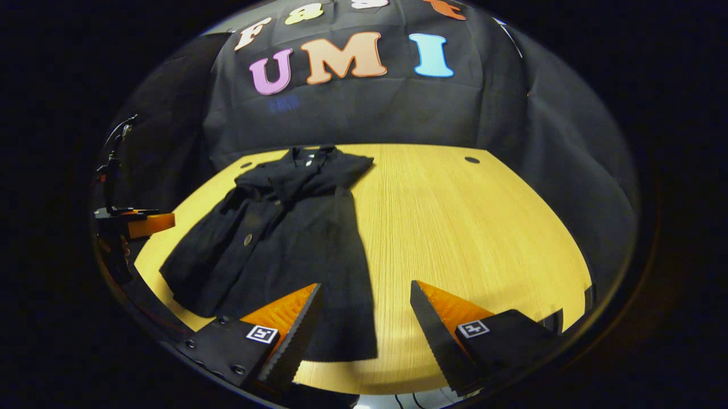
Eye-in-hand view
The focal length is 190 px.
nearer item, the point at (x=280, y=121) vs the point at (x=330, y=268): The point at (x=330, y=268)
Euclidean the point at (x=407, y=347)–the garment at pixel (x=284, y=227): 29 cm
camera depth of the point at (x=416, y=268): 23 cm
